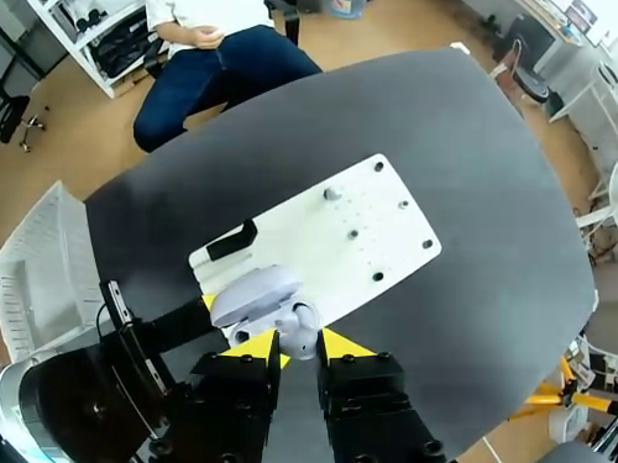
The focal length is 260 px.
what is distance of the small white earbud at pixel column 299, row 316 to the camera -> 11.4cm.
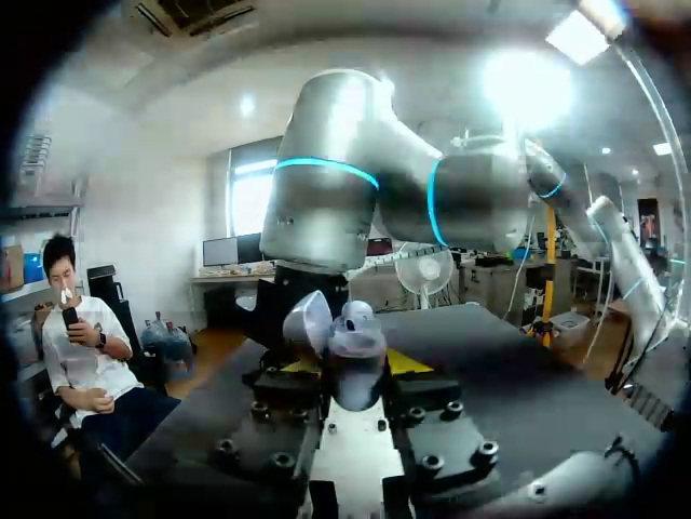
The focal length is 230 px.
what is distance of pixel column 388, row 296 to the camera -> 267.2cm.
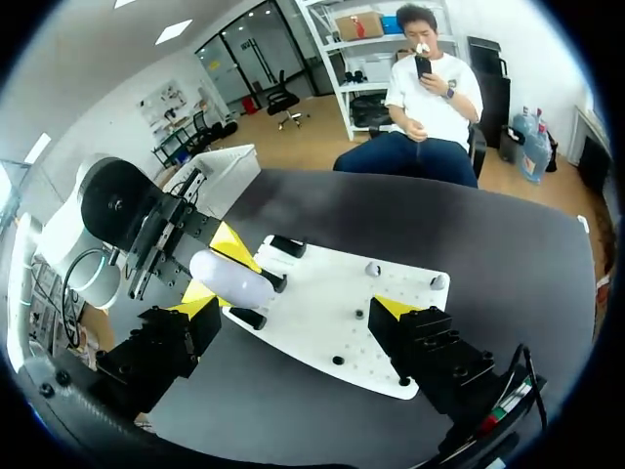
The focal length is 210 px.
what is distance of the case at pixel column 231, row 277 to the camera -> 11.3cm.
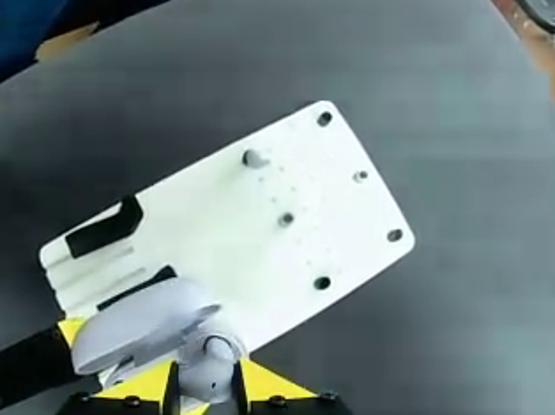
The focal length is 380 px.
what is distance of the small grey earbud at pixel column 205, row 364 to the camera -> 10.7cm.
